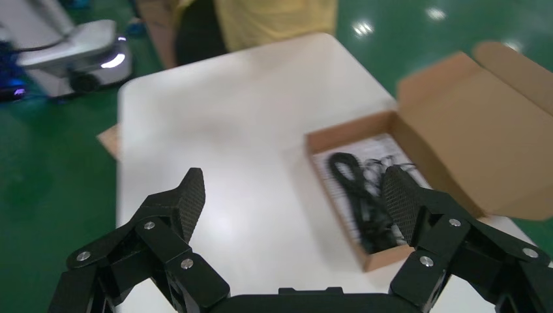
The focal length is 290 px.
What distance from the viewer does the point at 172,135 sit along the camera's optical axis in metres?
0.643

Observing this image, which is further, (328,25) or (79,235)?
(79,235)

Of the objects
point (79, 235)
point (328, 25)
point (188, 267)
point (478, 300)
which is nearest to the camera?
point (188, 267)

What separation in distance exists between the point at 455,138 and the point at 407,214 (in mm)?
420

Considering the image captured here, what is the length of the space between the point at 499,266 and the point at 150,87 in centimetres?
83.6

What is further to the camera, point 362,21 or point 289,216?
point 362,21

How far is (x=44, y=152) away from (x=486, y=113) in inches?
89.72

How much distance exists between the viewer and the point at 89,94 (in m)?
2.133

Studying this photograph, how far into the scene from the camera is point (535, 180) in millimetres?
398

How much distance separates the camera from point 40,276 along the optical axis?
1.304 m

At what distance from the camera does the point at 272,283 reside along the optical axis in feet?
1.383

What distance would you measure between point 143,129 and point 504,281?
711 mm

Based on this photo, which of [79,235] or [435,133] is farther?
[79,235]

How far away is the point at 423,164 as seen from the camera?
48.2cm

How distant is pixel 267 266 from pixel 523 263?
38.9 cm

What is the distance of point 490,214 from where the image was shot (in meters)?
0.389

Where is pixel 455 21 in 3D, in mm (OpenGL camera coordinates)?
(1433, 1122, -2278)

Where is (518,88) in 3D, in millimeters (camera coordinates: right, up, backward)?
(409, 121, -479)

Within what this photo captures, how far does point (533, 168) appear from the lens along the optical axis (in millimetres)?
407

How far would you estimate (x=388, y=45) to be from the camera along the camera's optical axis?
7.275ft

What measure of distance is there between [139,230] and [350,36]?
258.1 cm

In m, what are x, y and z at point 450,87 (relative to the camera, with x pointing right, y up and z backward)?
(0.323, 0.136, -0.527)

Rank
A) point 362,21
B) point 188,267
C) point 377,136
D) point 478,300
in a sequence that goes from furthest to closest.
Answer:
1. point 362,21
2. point 377,136
3. point 478,300
4. point 188,267
